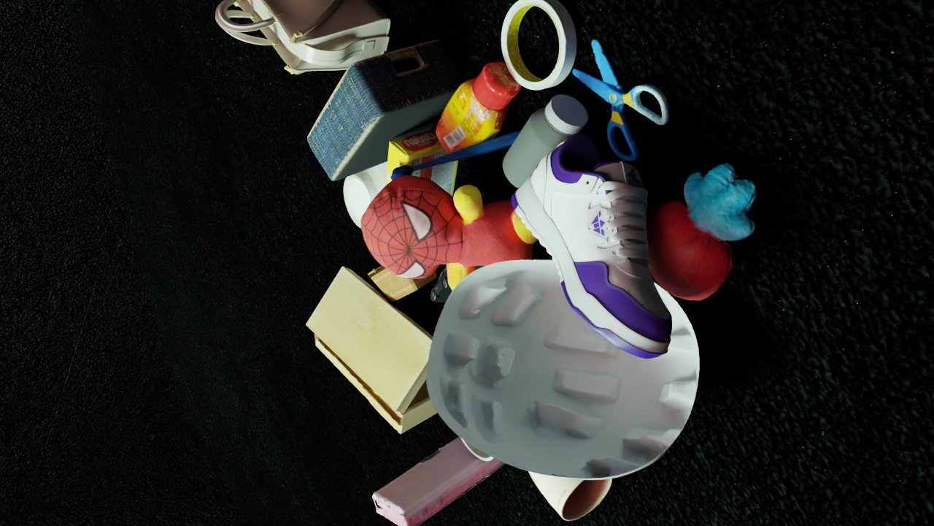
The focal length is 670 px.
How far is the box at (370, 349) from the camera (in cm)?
109.9
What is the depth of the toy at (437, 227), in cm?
80.8
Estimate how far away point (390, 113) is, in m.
0.82
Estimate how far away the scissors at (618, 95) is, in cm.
65.2
